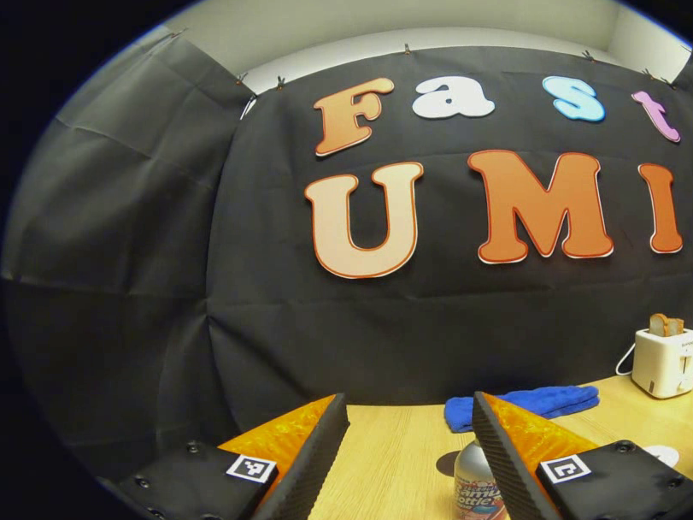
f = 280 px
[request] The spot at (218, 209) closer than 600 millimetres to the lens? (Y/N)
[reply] N
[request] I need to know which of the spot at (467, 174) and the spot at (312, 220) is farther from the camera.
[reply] The spot at (312, 220)
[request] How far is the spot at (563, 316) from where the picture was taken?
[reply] Around 479 millimetres
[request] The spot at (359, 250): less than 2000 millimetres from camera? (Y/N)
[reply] Y
